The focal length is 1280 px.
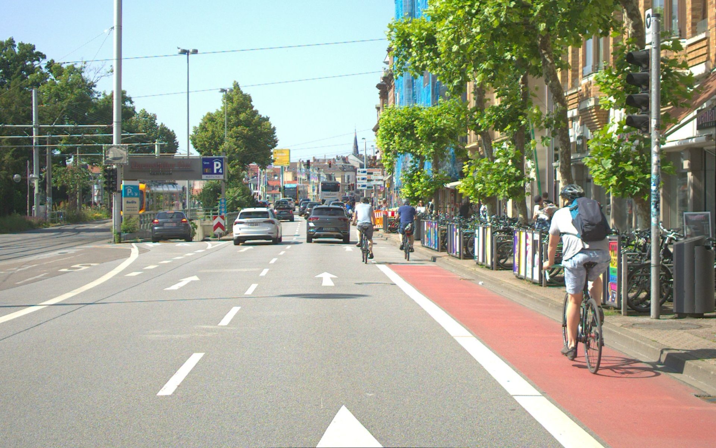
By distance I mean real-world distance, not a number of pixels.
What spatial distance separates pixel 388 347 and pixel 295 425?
16.9 feet

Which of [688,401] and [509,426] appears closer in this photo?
[509,426]

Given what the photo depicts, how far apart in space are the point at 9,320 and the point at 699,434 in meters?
11.7

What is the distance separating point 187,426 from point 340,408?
139 centimetres

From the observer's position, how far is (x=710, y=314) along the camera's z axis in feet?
52.2

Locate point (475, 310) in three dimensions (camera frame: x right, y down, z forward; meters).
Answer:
(1.79, 1.35, 19.16)

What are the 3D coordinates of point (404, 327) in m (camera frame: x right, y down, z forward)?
(0.62, 1.35, 16.19)

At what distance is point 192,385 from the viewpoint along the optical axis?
10.9m

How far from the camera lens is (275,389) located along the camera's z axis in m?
10.6

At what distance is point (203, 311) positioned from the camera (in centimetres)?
1865

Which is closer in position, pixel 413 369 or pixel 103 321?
pixel 413 369

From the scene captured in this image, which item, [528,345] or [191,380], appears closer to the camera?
[191,380]

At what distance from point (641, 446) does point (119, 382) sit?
15.9 ft

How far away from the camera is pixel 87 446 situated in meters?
8.20

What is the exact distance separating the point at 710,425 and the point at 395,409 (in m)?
2.31

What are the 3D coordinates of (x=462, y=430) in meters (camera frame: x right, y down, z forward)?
(0.75, 1.46, 8.90)

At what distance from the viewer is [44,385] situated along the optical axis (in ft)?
36.3

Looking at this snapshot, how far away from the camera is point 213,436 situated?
8.51m

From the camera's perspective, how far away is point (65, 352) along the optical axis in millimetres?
13722

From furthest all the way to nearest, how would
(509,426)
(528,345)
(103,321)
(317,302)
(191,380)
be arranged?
(317,302) > (103,321) > (528,345) > (191,380) > (509,426)

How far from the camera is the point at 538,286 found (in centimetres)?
2301

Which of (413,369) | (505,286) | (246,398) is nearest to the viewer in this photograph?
(246,398)

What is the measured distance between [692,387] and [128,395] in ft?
16.0
